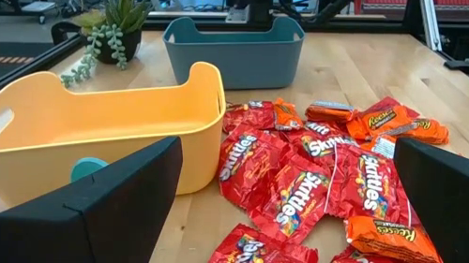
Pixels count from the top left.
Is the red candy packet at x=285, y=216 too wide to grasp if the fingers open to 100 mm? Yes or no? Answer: no
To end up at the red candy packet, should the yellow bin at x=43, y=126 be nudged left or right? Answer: right
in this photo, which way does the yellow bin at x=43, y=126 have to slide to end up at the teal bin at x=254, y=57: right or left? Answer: right
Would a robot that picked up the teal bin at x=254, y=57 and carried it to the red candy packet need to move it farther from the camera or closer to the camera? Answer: closer
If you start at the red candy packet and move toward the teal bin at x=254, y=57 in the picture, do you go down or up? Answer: up
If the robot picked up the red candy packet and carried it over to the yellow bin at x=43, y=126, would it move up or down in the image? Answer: up
